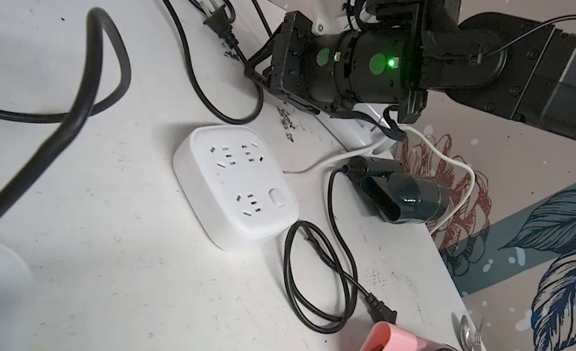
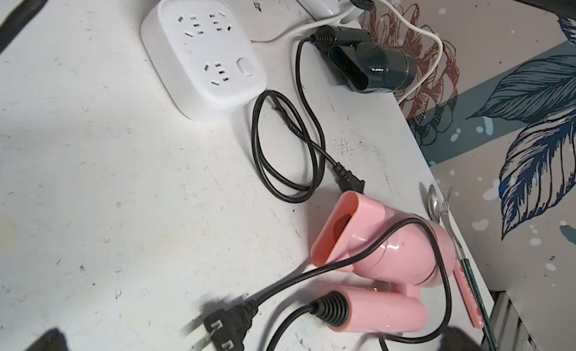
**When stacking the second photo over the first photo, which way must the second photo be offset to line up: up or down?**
Down

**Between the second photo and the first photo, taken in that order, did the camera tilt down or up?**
Up

